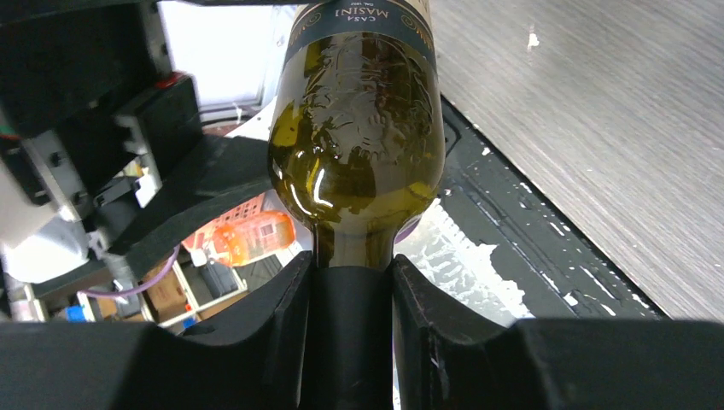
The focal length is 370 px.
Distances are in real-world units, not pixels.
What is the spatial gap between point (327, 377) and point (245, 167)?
0.128 metres

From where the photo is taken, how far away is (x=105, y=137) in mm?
161

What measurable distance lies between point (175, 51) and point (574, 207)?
1.977 ft

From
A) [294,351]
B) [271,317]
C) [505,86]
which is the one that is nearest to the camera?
[271,317]

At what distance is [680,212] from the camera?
0.964 feet

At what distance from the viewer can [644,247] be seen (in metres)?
0.320

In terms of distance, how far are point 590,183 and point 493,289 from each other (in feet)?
0.569

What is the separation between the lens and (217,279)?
331.4cm

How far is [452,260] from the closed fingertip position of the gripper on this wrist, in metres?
0.365

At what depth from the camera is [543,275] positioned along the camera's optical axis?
0.398 meters

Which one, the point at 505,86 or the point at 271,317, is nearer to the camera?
the point at 271,317

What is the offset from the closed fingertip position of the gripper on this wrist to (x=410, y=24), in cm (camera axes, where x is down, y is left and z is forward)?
(-9.5, -2.5, 0.4)

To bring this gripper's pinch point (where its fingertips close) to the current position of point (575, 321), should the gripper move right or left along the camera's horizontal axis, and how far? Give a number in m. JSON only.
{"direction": "right", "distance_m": 0.023}

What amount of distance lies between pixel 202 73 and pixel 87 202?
564mm

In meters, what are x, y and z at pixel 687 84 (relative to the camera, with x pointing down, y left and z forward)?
(-0.092, -0.243, 0.269)

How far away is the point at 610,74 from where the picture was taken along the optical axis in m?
0.302

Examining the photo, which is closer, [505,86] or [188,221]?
[188,221]

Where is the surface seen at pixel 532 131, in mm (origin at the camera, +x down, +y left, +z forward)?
(-78, -173, 363)

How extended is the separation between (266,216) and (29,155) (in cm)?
63.5

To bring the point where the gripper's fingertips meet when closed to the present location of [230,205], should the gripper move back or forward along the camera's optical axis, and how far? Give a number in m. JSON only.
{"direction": "forward", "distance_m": 0.048}

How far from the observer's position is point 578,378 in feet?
0.100

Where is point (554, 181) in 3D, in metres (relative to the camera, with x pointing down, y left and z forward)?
(-0.028, -0.194, 0.361)

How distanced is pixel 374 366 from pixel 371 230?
0.145 ft

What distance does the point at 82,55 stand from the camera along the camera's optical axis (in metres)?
0.130

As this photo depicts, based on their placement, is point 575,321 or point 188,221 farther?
point 188,221

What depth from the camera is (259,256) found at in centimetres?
73.4

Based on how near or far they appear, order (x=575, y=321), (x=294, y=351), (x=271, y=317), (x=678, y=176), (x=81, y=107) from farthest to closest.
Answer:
(x=678, y=176) > (x=81, y=107) > (x=294, y=351) > (x=271, y=317) > (x=575, y=321)
